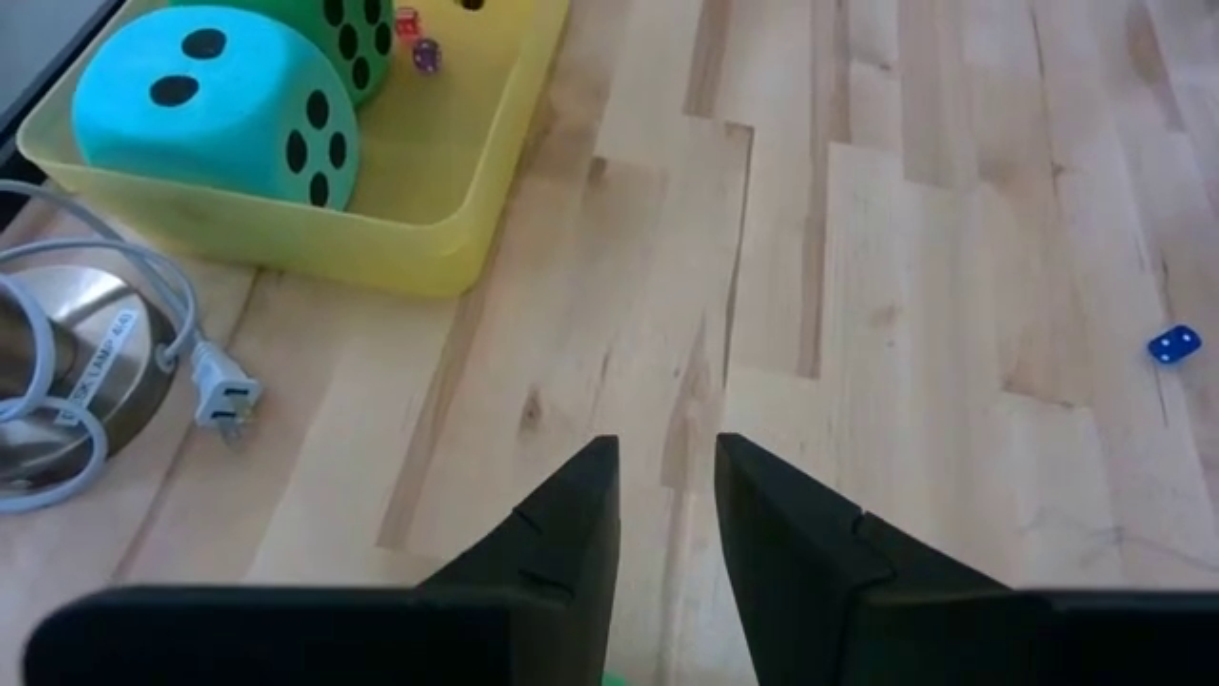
(1) Of the tiny blue die at x=1178, y=342 and the teal die at x=214, y=107, which is a longer way from the camera?
Solution: the tiny blue die
(2) For my lab report, what is the width of the plug at x=231, y=391?
Solution: roughly 0.03 meters
(3) Is the green die at x=332, y=27 or the yellow tray at x=404, y=244 the nearer one?
Solution: the yellow tray
